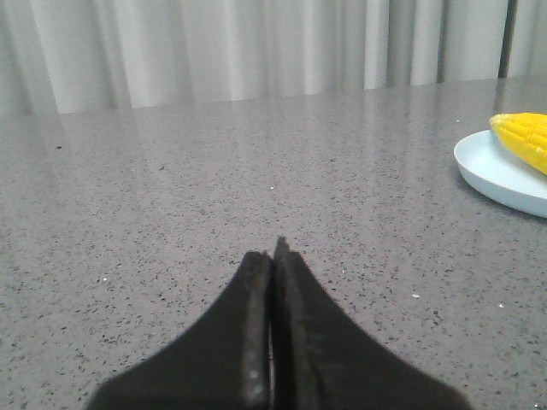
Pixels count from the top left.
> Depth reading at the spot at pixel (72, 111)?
724 millimeters
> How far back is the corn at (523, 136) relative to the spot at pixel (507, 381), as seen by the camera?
182 millimeters
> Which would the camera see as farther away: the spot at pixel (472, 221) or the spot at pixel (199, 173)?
the spot at pixel (199, 173)
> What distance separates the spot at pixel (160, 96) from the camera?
733 millimeters
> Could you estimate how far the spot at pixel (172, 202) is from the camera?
368 millimeters
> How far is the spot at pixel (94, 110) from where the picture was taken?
740 millimeters
